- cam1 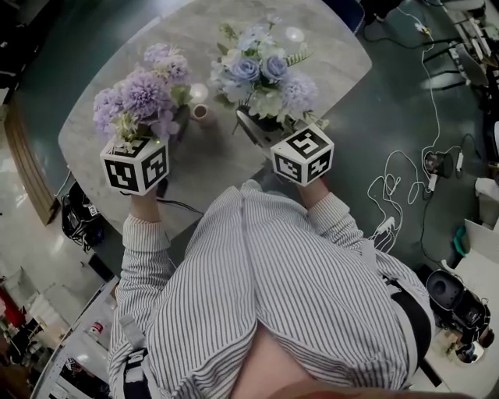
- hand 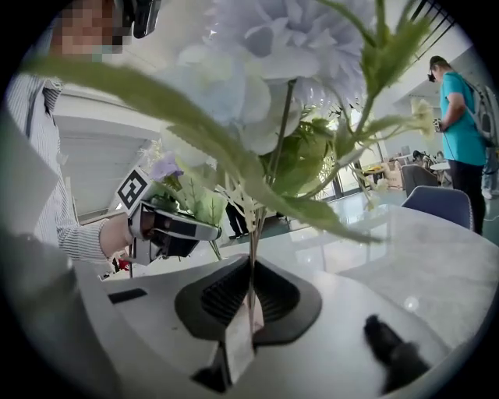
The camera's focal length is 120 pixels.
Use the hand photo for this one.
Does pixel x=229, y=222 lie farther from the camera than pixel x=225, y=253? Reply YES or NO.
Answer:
YES
